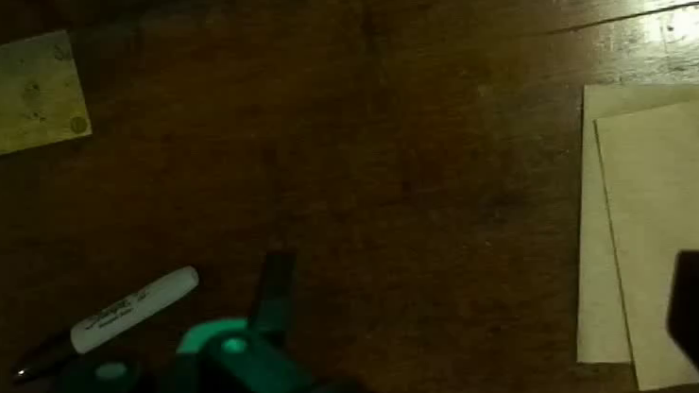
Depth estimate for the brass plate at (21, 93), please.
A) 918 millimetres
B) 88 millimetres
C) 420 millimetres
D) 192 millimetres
C
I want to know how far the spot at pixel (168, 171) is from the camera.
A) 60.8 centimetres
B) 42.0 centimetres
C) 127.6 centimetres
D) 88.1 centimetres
B
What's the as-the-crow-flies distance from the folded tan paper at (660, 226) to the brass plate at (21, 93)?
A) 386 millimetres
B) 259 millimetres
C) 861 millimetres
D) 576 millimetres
A
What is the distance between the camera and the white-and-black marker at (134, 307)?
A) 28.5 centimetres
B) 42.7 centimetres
B
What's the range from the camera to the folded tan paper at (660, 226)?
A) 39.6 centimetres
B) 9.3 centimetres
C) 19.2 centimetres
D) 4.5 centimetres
A
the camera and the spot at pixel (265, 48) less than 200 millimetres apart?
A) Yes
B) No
B
